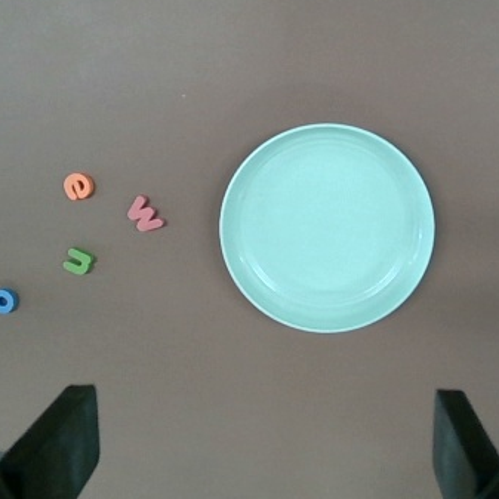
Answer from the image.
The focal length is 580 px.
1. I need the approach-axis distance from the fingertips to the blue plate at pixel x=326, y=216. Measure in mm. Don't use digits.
three hundred eighty-five millimetres
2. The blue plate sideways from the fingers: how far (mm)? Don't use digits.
right by thirty-one millimetres
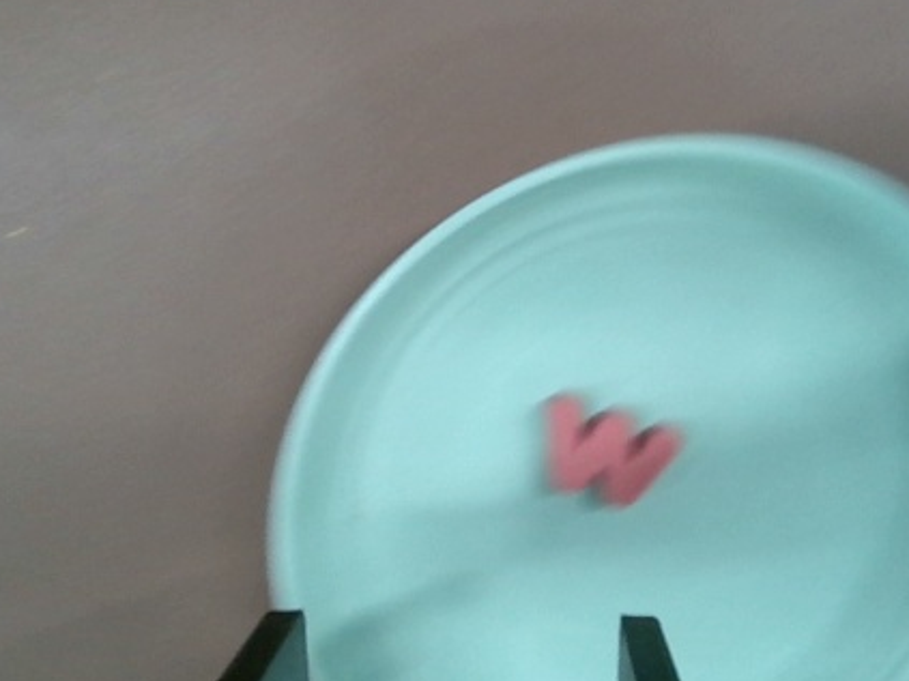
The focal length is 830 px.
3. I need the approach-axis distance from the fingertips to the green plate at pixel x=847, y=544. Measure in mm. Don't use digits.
sixty-five millimetres
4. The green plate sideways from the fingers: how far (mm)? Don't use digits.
right by one hundred two millimetres
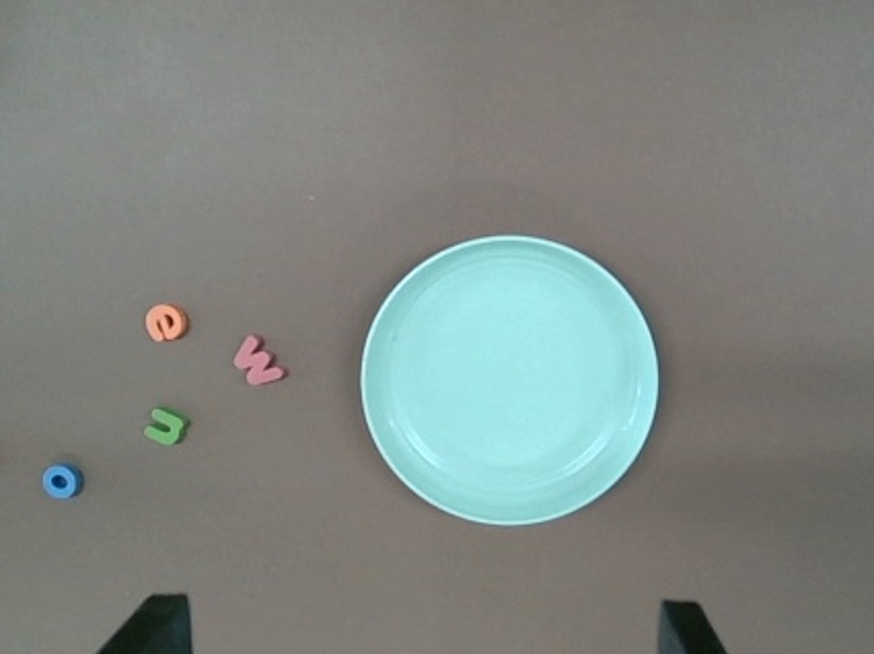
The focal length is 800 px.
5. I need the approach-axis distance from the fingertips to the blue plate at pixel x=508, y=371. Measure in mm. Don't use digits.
three hundred eighty-seven millimetres
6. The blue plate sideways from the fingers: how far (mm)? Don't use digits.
right by thirty-two millimetres
